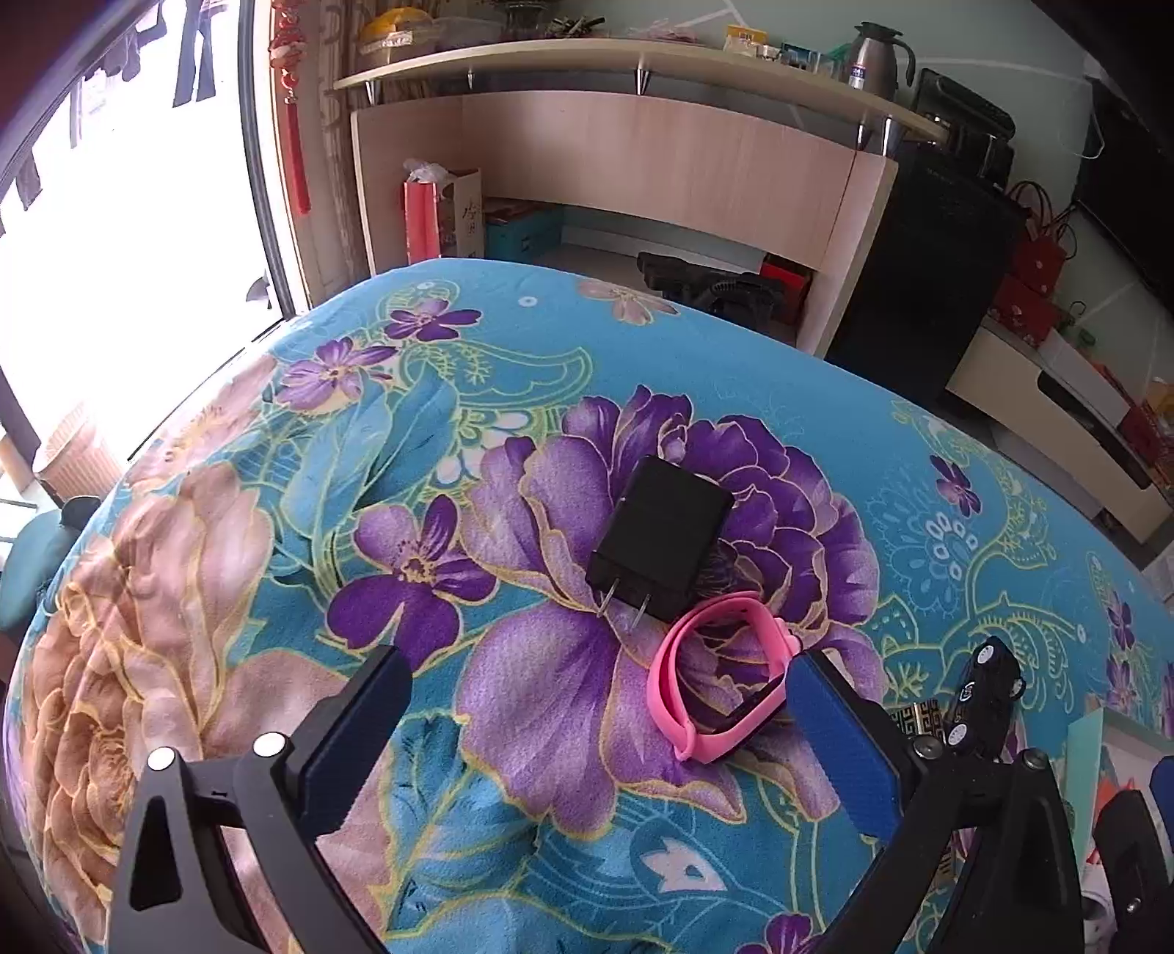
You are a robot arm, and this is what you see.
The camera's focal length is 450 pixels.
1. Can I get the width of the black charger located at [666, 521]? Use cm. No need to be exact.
Somewhere near 4 centimeters.
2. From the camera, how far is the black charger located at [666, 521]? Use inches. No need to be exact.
Maybe 6 inches.
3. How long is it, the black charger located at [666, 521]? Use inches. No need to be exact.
Somewhere around 2 inches.
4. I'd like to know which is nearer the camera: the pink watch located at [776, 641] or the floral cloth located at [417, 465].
It's the pink watch.
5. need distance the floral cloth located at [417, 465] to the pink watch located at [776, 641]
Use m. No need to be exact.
Straight line: 0.17 meters.
